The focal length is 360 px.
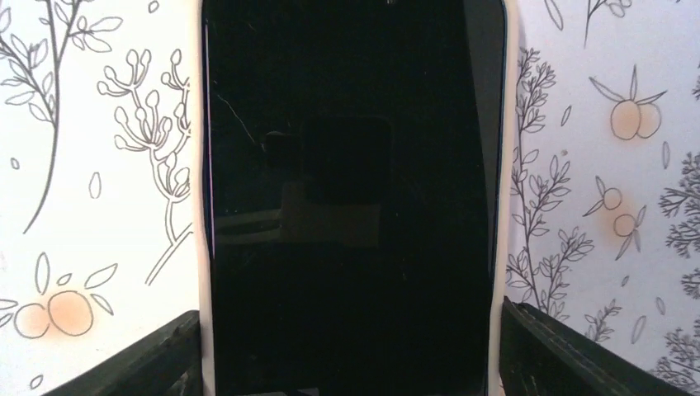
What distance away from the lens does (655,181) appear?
0.102m

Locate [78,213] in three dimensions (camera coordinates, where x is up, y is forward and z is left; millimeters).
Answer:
(-3, 92, 71)

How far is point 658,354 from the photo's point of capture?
0.108 metres

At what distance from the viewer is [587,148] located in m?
0.099

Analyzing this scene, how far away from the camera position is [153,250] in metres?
0.094

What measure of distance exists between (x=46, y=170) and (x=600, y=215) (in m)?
0.151

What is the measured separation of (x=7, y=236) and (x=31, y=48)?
0.048m

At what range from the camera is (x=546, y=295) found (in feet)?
0.339

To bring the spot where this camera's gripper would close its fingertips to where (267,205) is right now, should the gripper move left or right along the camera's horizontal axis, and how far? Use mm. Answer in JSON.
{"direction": "left", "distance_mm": 24}

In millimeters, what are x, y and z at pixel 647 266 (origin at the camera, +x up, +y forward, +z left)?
(-19, 105, -88)

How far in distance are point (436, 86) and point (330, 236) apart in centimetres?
4.7

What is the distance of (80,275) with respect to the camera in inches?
3.68

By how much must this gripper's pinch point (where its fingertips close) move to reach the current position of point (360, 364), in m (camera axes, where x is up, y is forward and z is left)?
(-0.010, 0.000, 0.000)

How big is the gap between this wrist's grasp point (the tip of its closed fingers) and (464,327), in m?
0.029

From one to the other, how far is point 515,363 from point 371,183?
53 mm

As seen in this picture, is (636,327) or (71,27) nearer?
(71,27)

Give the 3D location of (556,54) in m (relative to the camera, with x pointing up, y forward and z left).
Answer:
(0.040, 0.096, -0.056)

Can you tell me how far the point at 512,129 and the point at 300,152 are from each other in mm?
58

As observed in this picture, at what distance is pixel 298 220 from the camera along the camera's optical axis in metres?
0.092

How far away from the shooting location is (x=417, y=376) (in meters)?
0.097

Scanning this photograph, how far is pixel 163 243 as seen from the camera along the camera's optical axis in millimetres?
94

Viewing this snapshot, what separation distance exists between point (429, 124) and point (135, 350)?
82 millimetres
